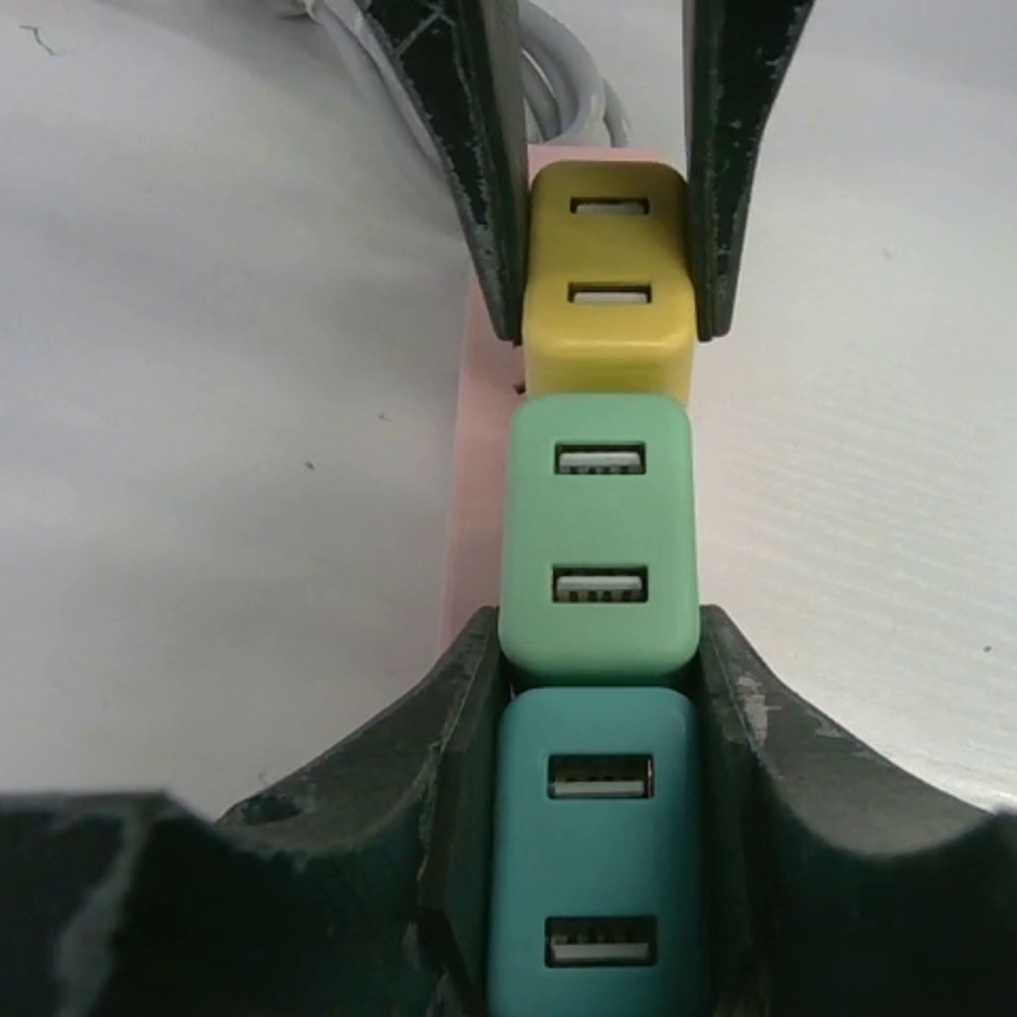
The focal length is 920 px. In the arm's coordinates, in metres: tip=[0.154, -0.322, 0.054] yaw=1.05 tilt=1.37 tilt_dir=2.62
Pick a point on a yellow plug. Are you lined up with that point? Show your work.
Yellow plug: pixel (607, 301)
Spot straight below the gripper: (606, 626)
Offset right in the picture: about -0.001 m
Offset up in the picture: about 0.035 m
Picture right, in the arm's axes = (cos(yaw), sin(yaw)) = (cos(1.05), sin(1.05)) = (0.498, 0.867)
Picture up, in the arm's axes = (-sin(yaw), cos(yaw)) = (-0.867, 0.498)
Move = offset right * picture right + offset up * picture up = -0.001 * (0.498, 0.867) + 0.035 * (-0.867, 0.498) = (-0.031, 0.017) m
Target = tip + move = (0.154, -0.322) + (-0.031, 0.017) = (0.123, -0.305) m
Distance to move = sqrt((-0.031)^2 + 0.017^2) = 0.035 m
Lined up (within 0.02 m)? 0.035 >= 0.02, so no
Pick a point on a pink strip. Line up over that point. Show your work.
Pink strip: pixel (475, 403)
Spot straight below the gripper: (606, 626)
Offset right in the picture: about -0.026 m
Offset up in the picture: about 0.052 m
Picture right, in the arm's axes = (cos(yaw), sin(yaw)) = (cos(1.05), sin(1.05)) = (0.498, 0.867)
Picture up, in the arm's axes = (-sin(yaw), cos(yaw)) = (-0.867, 0.498)
Move = offset right * picture right + offset up * picture up = -0.026 * (0.498, 0.867) + 0.052 * (-0.867, 0.498) = (-0.058, 0.003) m
Target = tip + move = (0.154, -0.322) + (-0.058, 0.003) = (0.096, -0.319) m
Distance to move = sqrt((-0.058)^2 + 0.003^2) = 0.058 m
Already lined up (within 0.02 m)? 0.058 >= 0.02, so no
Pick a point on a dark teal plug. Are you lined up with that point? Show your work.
Dark teal plug: pixel (600, 795)
Spot straight below the gripper: (606, 626)
Offset right in the picture: about -0.001 m
Offset up in the picture: about -0.033 m
Picture right, in the arm's axes = (cos(yaw), sin(yaw)) = (cos(1.05), sin(1.05)) = (0.498, 0.867)
Picture up, in the arm's axes = (-sin(yaw), cos(yaw)) = (-0.867, 0.498)
Move = offset right * picture right + offset up * picture up = -0.001 * (0.498, 0.867) + (-0.033) * (-0.867, 0.498) = (0.028, -0.017) m
Target = tip + move = (0.154, -0.322) + (0.028, -0.017) = (0.182, -0.339) m
Distance to move = sqrt(0.028^2 + (-0.017)^2) = 0.033 m
Lined up (within 0.02 m)? 0.033 >= 0.02, so no
